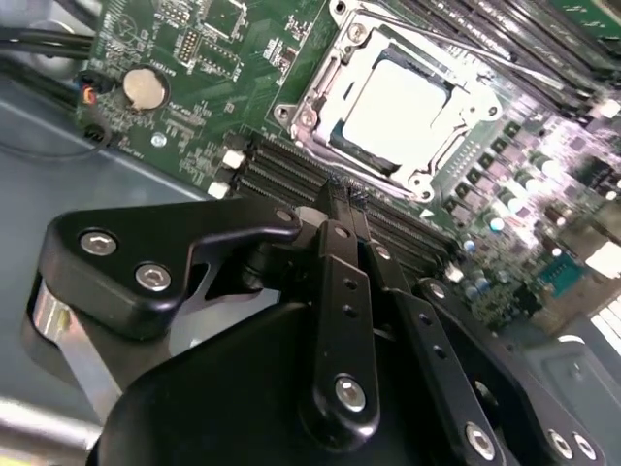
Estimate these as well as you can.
range to the surface at [294, 223]: 113 mm
depth to the surface at [349, 181]: 221 mm
the surface at [580, 310] range from camera: 230 mm
